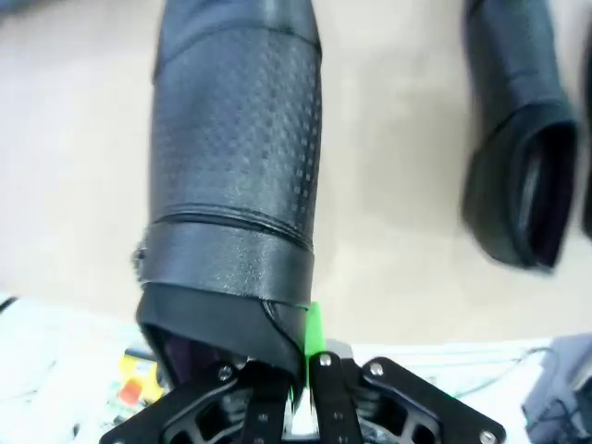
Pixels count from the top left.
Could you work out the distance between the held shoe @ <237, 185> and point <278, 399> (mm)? 68
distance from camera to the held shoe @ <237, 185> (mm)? 109
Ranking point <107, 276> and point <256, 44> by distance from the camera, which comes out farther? point <107, 276>
